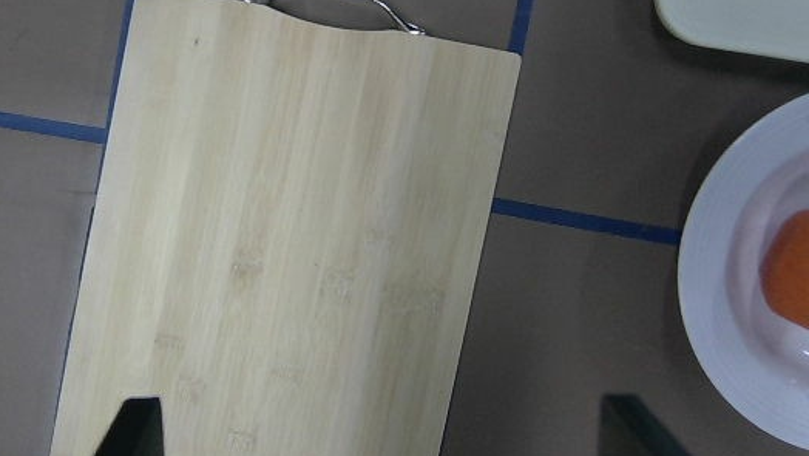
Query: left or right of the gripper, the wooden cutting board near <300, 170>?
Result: Left.
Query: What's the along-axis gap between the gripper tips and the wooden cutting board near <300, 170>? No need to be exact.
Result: Around 29 centimeters.
